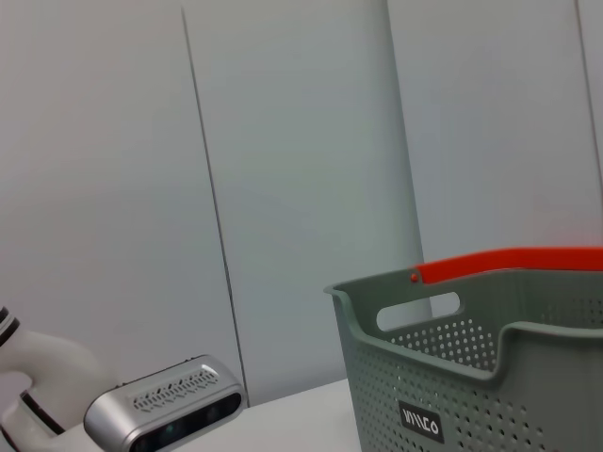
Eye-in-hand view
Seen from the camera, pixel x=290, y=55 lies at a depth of 0.905 metres.
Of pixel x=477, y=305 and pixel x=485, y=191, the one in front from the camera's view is pixel x=477, y=305.
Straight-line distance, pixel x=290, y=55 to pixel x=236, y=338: 0.453 metres.
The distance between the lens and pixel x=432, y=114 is 0.885 metres.
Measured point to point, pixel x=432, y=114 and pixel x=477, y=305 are 0.348 metres apart.
